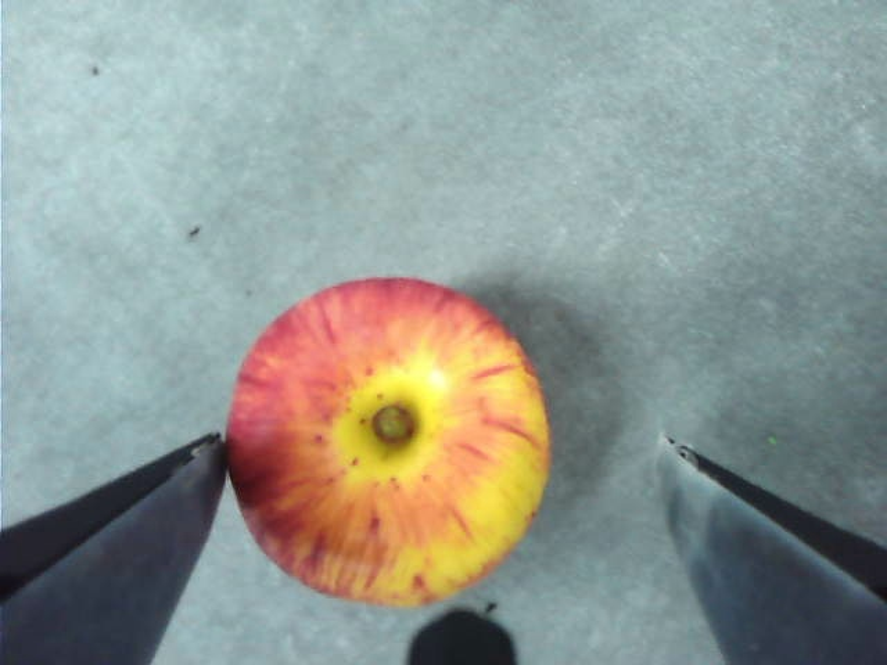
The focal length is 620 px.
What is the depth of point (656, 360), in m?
0.169
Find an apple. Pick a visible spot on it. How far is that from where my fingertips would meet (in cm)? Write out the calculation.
Where the fingertips would meet: at (453, 451), depth ≈ 13.4 cm
Apple: at (390, 456), depth ≈ 11.4 cm
Forward = object depth - fingertip depth = 11.4 - 13.4 = -2.0 cm
Right of the fingertips ≈ -1.2 cm
Down from the fingertips ≈ -0.3 cm
Distance = √(forward² + right² + down²) = √((-2.0)² + (-1.2)² + (-0.3)²) = 2.4 cm
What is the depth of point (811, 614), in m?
0.080
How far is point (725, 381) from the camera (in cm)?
16.6
